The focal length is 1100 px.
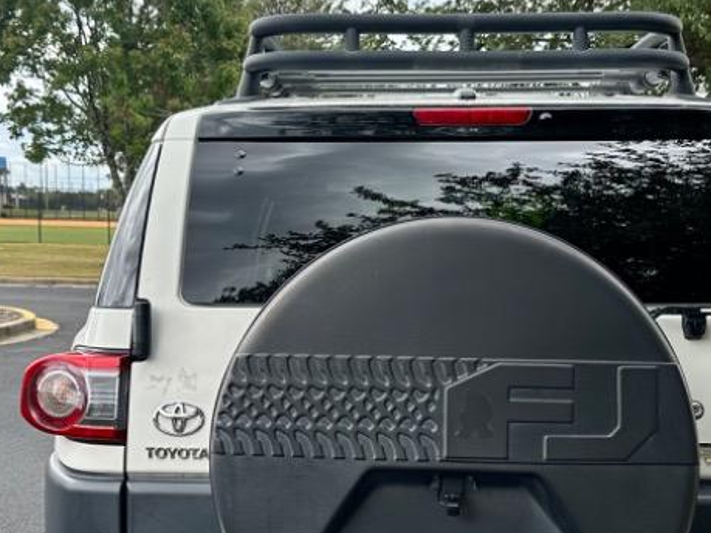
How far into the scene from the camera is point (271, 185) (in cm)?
243

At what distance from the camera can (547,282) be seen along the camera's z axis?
6.47ft

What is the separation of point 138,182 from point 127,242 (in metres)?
0.18

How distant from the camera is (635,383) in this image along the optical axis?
1930mm

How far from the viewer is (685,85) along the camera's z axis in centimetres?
379

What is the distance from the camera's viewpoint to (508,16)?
14.2 feet

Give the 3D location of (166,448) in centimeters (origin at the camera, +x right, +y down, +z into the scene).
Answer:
(-39, 38, 227)

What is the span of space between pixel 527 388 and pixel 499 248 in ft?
0.86

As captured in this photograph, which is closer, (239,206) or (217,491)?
(217,491)

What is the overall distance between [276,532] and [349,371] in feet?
1.05

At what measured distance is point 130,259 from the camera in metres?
2.38

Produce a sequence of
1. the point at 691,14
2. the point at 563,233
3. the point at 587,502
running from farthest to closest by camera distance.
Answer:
the point at 691,14 → the point at 563,233 → the point at 587,502

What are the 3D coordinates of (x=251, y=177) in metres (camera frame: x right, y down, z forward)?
(-0.23, -0.19, 2.44)

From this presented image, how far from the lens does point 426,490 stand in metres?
1.93

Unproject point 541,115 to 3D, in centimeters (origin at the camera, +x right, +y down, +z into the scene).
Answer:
(41, -33, 242)

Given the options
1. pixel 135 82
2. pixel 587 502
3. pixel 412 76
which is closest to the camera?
pixel 587 502

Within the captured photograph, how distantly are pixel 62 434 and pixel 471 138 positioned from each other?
109 centimetres

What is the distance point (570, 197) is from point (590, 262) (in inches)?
16.0

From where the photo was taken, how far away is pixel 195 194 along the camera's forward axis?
243 cm

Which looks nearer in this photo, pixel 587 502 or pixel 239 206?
pixel 587 502

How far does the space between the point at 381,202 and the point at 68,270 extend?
871 inches

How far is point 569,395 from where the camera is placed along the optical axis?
1920 mm

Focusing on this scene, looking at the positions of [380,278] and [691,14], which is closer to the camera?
[380,278]
